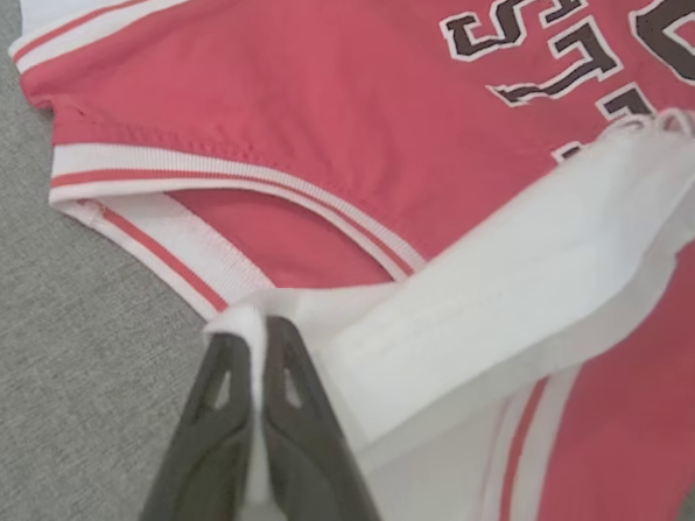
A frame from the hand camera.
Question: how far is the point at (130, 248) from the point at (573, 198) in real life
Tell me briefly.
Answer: Estimated: 11.7 cm.

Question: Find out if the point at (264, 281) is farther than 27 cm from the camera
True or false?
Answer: False

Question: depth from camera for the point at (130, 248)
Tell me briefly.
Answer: Depth: 16.4 cm.

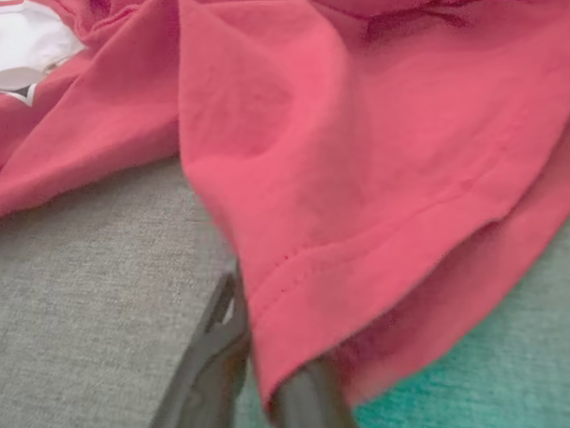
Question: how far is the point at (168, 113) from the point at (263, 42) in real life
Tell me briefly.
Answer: Estimated: 4.0 cm.

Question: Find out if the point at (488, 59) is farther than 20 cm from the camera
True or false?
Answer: False

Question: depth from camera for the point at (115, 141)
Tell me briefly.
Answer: Depth: 14.0 cm.

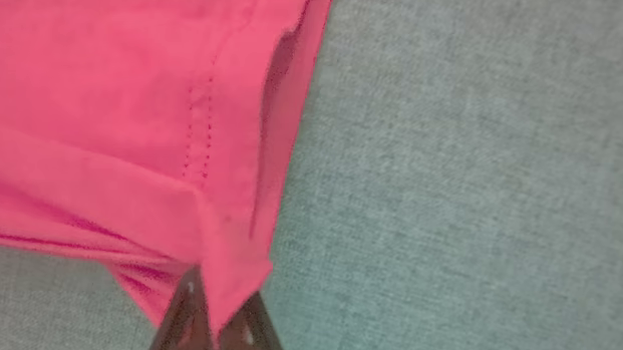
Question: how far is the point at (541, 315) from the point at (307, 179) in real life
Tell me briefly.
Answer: Estimated: 7.3 cm.

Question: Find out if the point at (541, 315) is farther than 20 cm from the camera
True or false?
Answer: False

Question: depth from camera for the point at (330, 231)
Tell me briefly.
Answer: Depth: 14.1 cm.

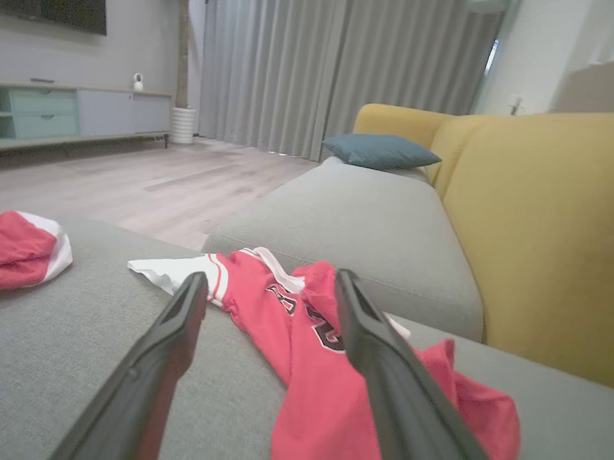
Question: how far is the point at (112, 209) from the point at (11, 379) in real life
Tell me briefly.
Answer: Estimated: 144.9 cm.

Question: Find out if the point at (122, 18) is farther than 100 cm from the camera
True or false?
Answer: True

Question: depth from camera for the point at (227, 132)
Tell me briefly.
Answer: Depth: 398.9 cm.

